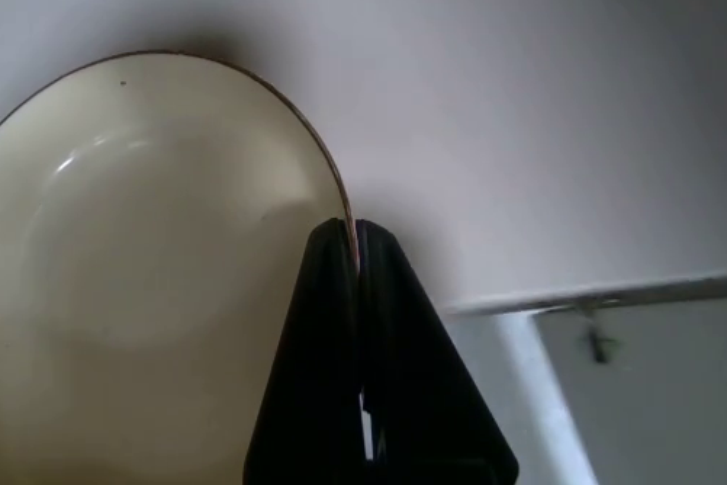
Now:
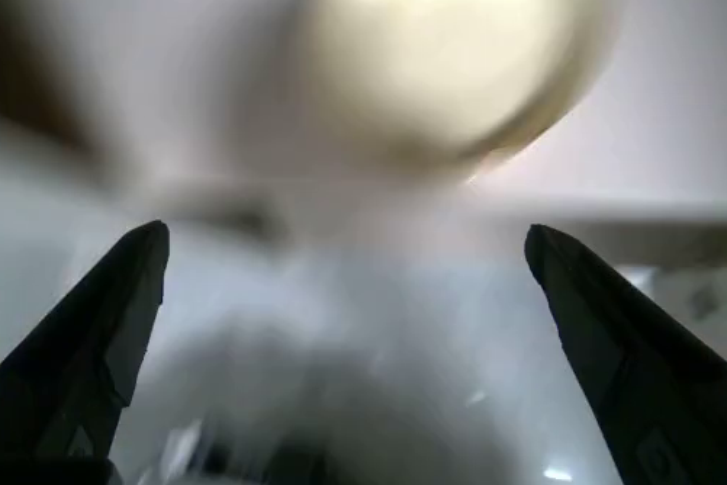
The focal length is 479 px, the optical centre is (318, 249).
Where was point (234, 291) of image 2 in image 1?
hidden
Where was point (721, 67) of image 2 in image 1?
[529, 111]
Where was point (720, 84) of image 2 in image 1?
[533, 134]
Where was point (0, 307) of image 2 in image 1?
out of view
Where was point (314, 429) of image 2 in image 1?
out of view
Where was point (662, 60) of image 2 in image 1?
[458, 110]
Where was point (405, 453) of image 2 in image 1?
out of view
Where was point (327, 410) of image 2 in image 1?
out of view
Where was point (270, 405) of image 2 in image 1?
out of view
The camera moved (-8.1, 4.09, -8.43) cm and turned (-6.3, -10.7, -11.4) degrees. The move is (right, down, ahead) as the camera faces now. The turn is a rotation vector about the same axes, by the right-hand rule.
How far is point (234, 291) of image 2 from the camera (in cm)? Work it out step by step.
Match in image 1: hidden, so can't triangulate
Estimated depth ≈ 73.0 cm
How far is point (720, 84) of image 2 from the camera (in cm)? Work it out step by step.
Match in image 1: (533, 134)
Lens distortion: small
With the camera's turn undone = (533, 134) rotated by (6.3, 10.7, 11.4) degrees = (689, 121)
Disparity in y = 121 − 84 = 37 px
Pixels from centre = 121 − 249 = -128 px
Depth = (focal length × move down − pixels from centre × move ahead) ÷ disparity = (479 × 4.09 − (-128) × (-8.43)) ÷ 37 = (1959.11 − 1079.04) ÷ 37 = 880.07 ÷ 37 = 23.8 cm
